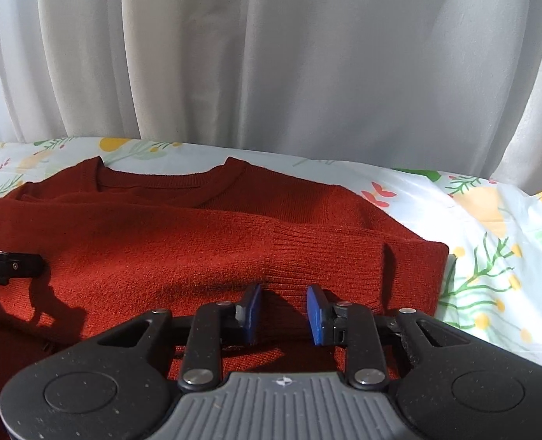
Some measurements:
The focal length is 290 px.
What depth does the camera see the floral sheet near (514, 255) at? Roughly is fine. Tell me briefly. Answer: 0.17m or so.
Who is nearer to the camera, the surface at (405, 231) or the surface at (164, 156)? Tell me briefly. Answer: The surface at (405, 231), by the look of it.
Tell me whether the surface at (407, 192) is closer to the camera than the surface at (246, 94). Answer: yes
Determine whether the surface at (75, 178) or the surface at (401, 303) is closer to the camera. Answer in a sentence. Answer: It looks like the surface at (401, 303) is nearer.
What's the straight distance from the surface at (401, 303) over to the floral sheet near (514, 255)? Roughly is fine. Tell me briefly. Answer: Roughly 0.13m.
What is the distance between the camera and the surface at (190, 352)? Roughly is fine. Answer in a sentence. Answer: That's 0.07m.
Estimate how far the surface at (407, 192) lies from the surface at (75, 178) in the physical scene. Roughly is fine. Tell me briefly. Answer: Looks like 0.35m.
